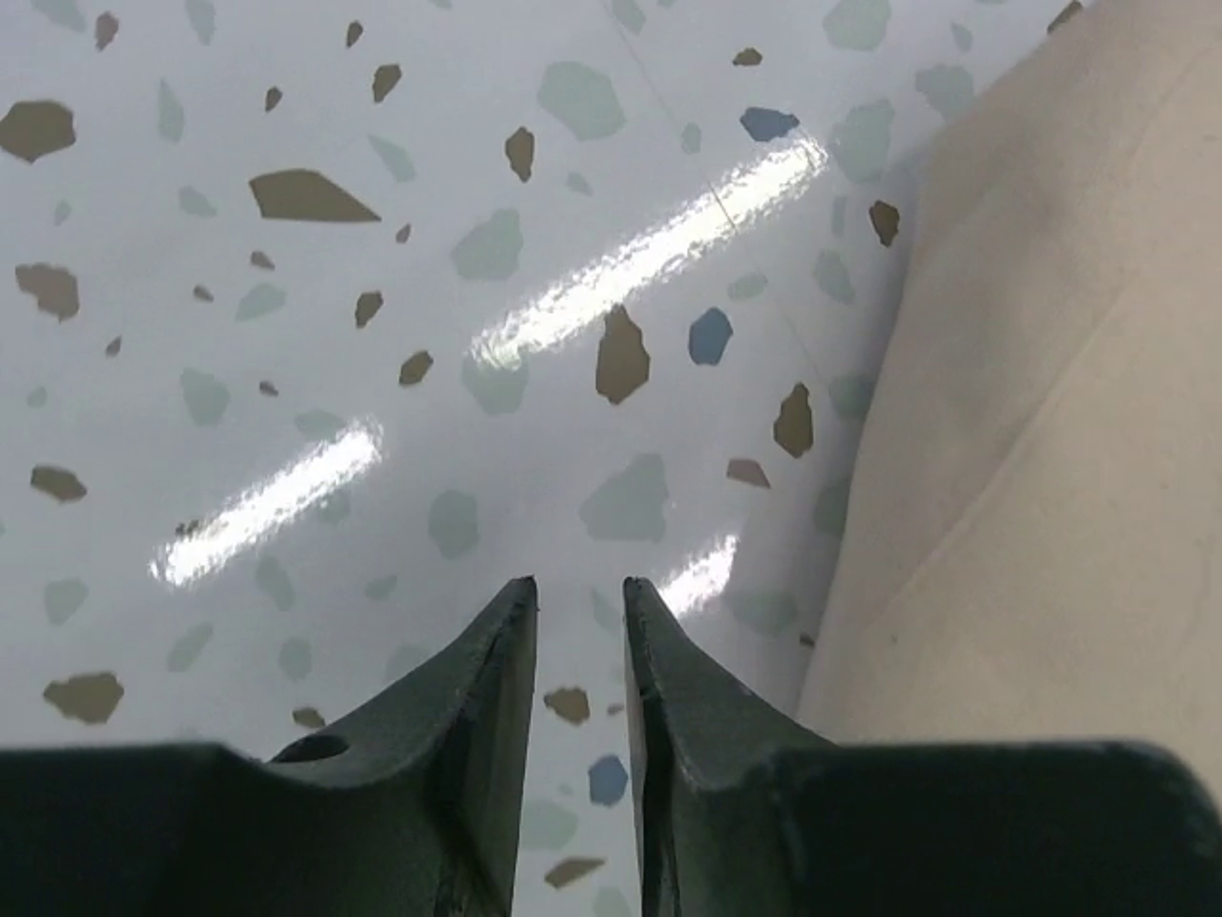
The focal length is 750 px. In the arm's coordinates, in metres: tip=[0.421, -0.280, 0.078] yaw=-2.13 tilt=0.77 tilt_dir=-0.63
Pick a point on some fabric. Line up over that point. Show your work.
Fabric: at (1028, 583)
Where the gripper would land: (575, 535)
Error right in the image ≈ 0.091 m
Error up in the image ≈ 0.000 m
Image right, in the arm's axes = (cos(yaw), sin(yaw)) = (cos(-2.13), sin(-2.13)) = (-0.531, -0.848)
Image up, in the arm's axes = (-sin(yaw), cos(yaw)) = (0.848, -0.531)
Move = error right × image right + error up × image up = 0.091 × (-0.531, -0.848) + 0.000 × (0.848, -0.531) = (-0.048, -0.077) m
Target = tip + move = (0.421, -0.280) + (-0.048, -0.077) = (0.373, -0.357) m
Length of the move = √((-0.048)² + (-0.077)²) = 0.091 m
Lined up to begin with (within 0.02 m)? 0.091 ≥ 0.02, so no
